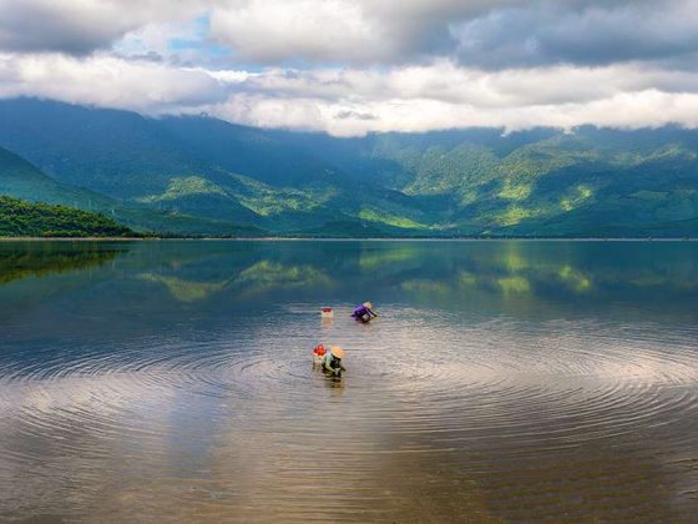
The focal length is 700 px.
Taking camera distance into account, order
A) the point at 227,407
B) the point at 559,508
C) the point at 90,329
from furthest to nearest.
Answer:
the point at 90,329 → the point at 227,407 → the point at 559,508

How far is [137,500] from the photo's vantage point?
20986 mm

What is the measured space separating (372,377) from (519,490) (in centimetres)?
1765

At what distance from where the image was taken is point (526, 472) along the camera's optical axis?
23.9 meters

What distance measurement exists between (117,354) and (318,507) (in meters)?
27.4

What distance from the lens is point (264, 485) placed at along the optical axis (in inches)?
879

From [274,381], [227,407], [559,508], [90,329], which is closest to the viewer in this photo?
[559,508]

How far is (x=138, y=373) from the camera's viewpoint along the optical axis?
38.8m

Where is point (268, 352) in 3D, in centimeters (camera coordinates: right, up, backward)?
(-535, -602, -4640)

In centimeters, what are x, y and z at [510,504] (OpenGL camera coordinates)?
(485, -730, -2113)

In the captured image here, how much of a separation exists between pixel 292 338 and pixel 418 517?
33298mm

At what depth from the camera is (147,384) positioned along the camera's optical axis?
36.0m

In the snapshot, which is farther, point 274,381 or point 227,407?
point 274,381

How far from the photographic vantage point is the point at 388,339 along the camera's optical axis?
53068 millimetres

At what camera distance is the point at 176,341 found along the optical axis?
5008 cm

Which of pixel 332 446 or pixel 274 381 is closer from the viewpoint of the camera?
pixel 332 446

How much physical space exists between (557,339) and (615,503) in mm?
32798

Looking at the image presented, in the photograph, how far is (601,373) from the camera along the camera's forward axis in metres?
40.6

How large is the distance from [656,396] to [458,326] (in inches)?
1020

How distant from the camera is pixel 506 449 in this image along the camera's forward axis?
86.0 ft

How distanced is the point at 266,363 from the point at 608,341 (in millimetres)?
26638

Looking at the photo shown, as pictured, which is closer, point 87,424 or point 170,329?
point 87,424

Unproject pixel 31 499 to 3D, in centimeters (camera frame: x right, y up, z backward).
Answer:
(-961, -720, -2100)
